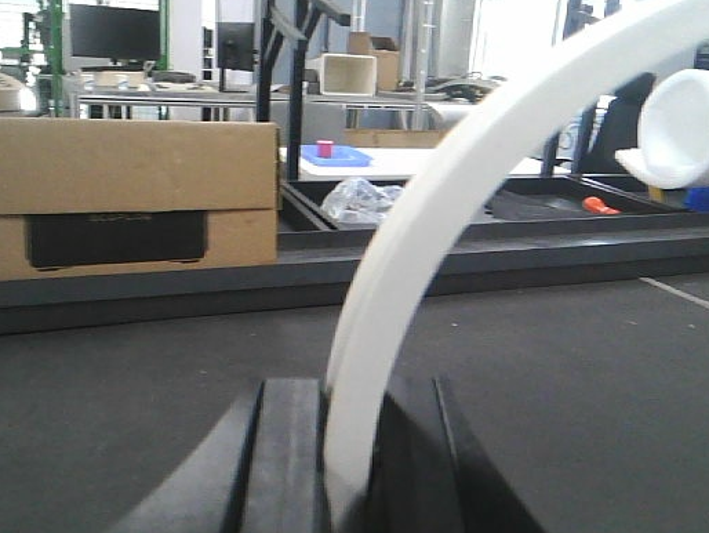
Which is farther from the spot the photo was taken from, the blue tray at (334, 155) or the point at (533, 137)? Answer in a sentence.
Of the blue tray at (334, 155) and the point at (533, 137), the camera is farther from the blue tray at (334, 155).
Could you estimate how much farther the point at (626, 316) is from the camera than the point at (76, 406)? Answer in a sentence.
Behind the point at (76, 406), at a greater camera distance, sits the point at (626, 316), by 36.3 centimetres.
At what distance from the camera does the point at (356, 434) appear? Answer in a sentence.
Looking through the camera, the point at (356, 434) is about 9.5 centimetres away.
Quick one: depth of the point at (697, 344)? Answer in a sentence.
The z-distance from the camera to the point at (697, 344) is 105.3 centimetres.
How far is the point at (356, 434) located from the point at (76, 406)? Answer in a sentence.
Measured point to point, the point at (356, 434) and the point at (76, 406) are 74.9 centimetres apart.
